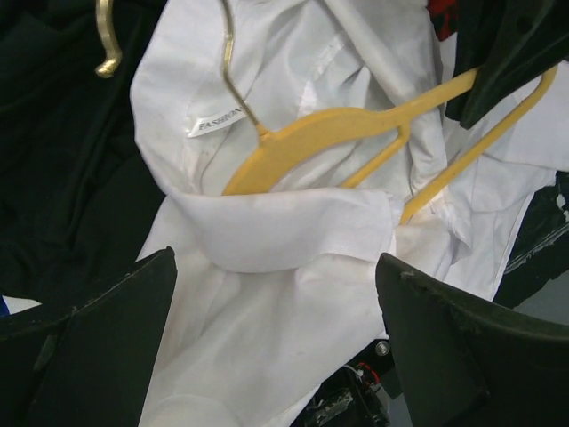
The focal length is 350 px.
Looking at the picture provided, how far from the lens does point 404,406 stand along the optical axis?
0.470 metres

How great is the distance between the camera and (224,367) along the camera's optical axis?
0.208 meters

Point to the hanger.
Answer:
(339, 129)

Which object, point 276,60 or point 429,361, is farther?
point 276,60

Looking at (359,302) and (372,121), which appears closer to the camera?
(372,121)

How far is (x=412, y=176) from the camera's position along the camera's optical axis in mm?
243

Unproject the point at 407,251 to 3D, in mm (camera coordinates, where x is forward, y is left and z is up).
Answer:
(221, -82, -23)

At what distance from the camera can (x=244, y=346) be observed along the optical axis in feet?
0.683

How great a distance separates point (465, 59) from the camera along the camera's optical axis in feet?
0.675

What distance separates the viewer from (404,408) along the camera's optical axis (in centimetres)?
47.3

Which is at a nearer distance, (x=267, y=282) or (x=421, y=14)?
(x=267, y=282)

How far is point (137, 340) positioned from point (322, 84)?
16.7 centimetres

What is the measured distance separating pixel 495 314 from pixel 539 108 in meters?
0.447

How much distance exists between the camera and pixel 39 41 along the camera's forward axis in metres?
0.192

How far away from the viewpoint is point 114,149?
235 mm

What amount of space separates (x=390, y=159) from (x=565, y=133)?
33.1 centimetres

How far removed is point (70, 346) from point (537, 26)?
22.8 cm

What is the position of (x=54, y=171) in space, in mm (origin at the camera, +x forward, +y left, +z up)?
(254, 165, 33)
